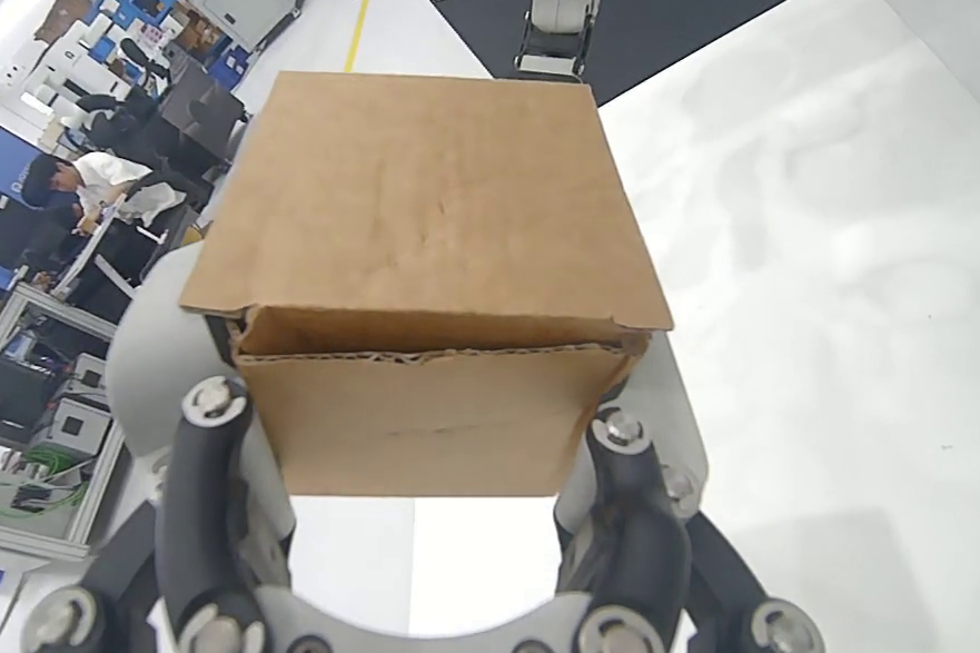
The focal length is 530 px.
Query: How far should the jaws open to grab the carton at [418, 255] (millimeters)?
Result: about 87 millimeters
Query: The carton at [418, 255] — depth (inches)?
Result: about 4.0 inches
